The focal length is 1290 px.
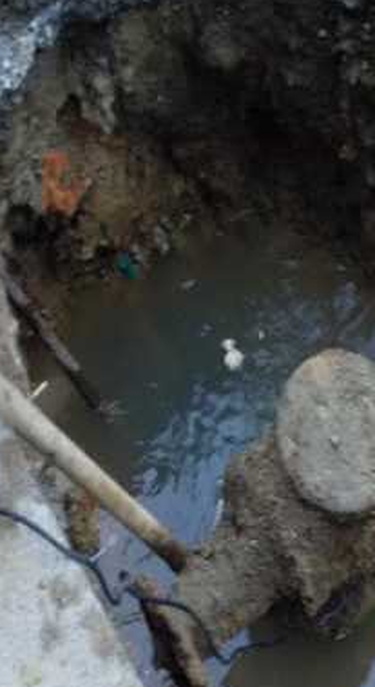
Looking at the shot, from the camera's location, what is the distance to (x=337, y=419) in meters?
3.47

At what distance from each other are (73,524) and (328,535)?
0.87 m

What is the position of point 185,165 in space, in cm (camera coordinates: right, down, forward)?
(-1, -68, 492)

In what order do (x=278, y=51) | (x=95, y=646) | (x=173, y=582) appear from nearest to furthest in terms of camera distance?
(x=95, y=646), (x=173, y=582), (x=278, y=51)

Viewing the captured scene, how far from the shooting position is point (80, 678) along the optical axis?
3.11m

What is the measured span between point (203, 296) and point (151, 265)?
0.24 m

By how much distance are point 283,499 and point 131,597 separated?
2.69 feet

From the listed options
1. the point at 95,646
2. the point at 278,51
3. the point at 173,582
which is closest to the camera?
the point at 95,646

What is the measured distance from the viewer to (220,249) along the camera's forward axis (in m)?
4.99

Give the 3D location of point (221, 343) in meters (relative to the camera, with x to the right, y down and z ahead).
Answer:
(0.13, 0.00, 4.79)

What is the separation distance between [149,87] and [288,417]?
5.24 feet

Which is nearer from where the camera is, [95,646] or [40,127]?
[95,646]

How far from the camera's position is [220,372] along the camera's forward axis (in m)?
4.73

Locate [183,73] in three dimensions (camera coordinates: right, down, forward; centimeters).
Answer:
(-1, -98, 464)

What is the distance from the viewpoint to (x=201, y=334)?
15.8 ft

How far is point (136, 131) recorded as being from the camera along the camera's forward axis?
15.5 feet

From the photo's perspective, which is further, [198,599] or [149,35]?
[149,35]

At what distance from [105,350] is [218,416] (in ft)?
1.61

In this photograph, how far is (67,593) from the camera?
126 inches

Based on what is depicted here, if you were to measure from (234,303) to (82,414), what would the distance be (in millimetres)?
733

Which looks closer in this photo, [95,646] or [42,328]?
[95,646]

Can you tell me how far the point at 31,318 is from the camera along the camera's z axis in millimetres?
4242

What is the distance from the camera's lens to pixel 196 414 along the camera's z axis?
15.3ft
